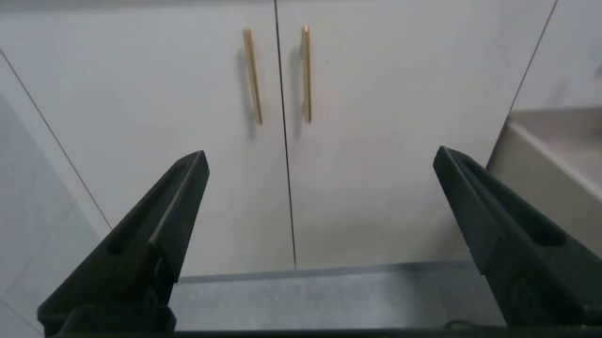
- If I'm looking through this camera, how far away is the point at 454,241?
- Roughly 30 inches.
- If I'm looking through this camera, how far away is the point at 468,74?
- Roughly 19 inches.
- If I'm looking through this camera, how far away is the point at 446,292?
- Roughly 32 inches.
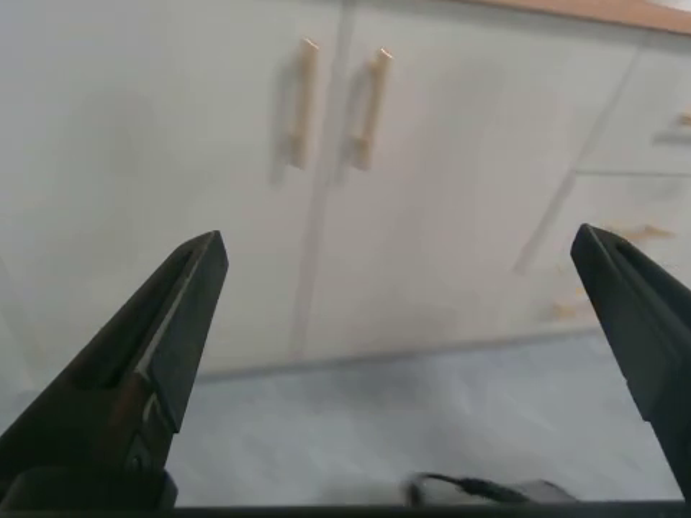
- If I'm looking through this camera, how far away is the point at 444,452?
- Roughly 36 inches.
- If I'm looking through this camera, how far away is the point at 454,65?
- Roughly 22 inches.
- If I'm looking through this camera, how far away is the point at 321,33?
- Roughly 19 inches.
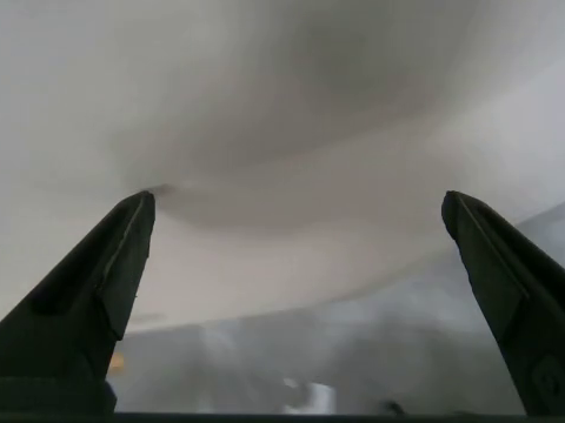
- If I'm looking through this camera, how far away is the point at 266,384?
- Roughly 34 inches.
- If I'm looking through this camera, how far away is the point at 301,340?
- Roughly 32 inches.
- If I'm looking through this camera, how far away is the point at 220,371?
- Roughly 37 inches.
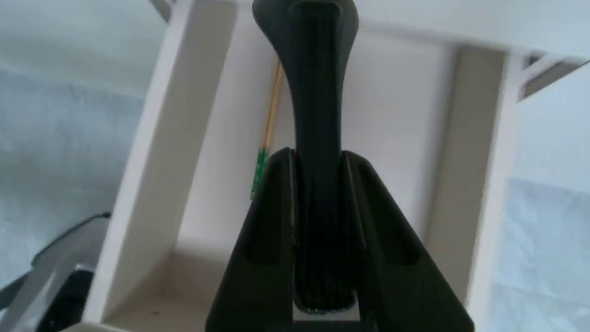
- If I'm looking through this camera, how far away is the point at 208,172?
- Roughly 18 inches.
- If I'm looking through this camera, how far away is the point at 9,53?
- Roughly 23 inches.
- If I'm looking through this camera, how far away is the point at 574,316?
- Roughly 29 inches.
